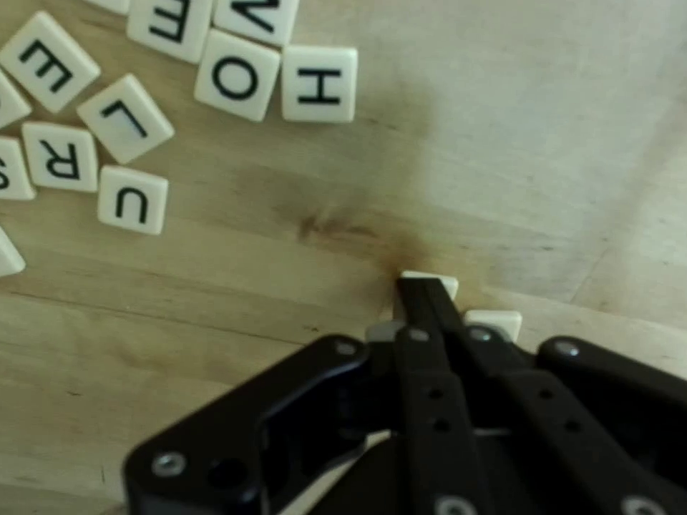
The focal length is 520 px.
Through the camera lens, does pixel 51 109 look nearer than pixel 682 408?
No

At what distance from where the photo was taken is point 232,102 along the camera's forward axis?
136mm

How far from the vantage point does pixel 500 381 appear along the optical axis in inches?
4.06

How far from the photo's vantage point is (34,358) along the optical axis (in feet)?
0.629

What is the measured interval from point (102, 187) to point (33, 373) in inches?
3.70

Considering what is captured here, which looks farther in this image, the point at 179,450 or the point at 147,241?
the point at 147,241

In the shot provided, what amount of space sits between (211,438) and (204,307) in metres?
0.094

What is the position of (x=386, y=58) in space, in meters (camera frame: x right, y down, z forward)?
(0.011, -0.051, 0.135)

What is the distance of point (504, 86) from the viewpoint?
13.9cm

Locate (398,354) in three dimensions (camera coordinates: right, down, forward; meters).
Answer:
(0.012, 0.022, 0.119)

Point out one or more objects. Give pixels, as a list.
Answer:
- neighbour tile [495,320]

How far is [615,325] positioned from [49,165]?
0.188m

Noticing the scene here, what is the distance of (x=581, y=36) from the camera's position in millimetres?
133

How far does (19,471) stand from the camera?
23.0cm

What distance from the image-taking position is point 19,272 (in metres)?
0.170

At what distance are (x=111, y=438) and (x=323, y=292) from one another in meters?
0.119

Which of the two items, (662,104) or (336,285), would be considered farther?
(336,285)

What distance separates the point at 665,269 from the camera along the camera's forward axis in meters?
0.173
